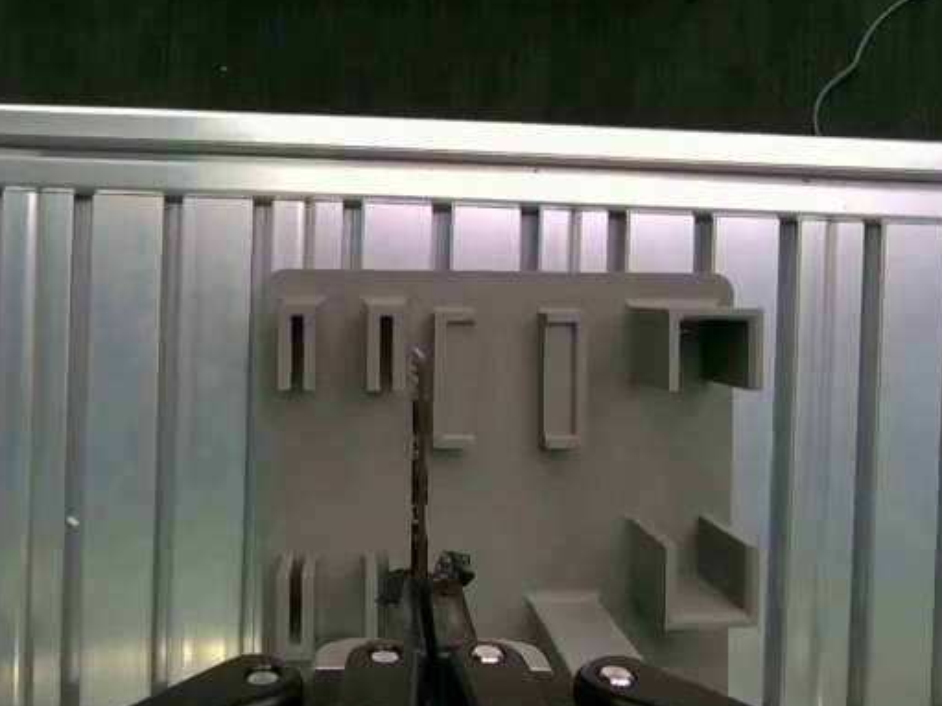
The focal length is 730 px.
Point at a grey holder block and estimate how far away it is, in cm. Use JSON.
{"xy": [692, 340], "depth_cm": 32.0}
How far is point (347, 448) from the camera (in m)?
0.318
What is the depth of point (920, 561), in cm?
33.3
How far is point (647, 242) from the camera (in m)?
0.327
